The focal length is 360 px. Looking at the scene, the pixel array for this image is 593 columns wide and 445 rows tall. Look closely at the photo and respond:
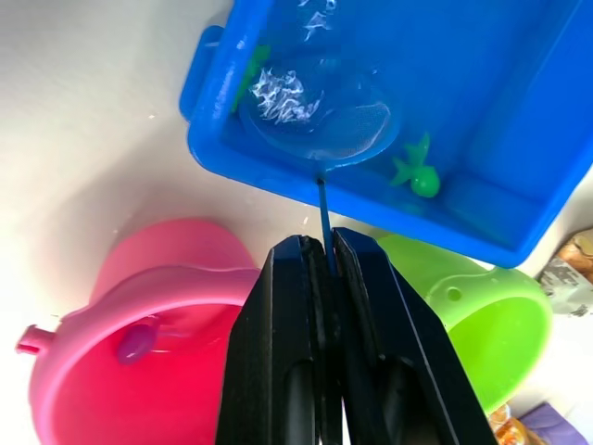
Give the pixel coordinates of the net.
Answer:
[320,121]

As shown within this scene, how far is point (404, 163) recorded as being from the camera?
0.220 m

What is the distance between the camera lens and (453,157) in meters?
0.234

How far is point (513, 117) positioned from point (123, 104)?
0.224 meters

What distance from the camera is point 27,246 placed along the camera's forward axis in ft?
0.622

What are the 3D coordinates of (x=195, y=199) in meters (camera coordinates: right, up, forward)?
(-0.058, 0.011, 0.208)

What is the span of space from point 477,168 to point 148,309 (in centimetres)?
20.9

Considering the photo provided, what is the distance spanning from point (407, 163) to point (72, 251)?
20.0 cm

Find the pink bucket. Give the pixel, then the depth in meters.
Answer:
(140,316), 0.122 meters

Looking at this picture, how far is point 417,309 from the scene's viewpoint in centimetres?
6.4

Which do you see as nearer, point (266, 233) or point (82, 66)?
point (82, 66)

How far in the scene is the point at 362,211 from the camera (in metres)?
0.155

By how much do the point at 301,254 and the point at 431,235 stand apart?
0.397 ft

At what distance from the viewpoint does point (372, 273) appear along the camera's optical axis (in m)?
0.068

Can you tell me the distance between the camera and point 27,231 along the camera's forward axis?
187 millimetres

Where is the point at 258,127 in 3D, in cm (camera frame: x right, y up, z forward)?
(-1.7, 4.1, 16.4)

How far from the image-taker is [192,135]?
0.119m
